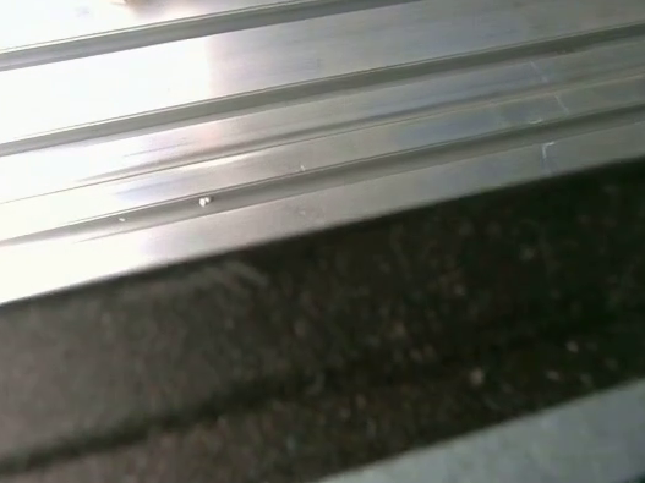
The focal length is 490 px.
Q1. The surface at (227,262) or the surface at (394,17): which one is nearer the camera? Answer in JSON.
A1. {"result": "surface at (227,262)"}

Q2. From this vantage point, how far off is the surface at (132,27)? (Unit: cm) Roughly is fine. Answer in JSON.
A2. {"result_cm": 21}

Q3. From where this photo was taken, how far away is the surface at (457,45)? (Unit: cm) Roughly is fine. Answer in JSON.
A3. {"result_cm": 23}

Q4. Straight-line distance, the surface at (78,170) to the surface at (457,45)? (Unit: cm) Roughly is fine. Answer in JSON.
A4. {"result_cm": 18}

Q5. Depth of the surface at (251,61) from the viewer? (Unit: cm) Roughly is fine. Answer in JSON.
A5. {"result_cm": 21}

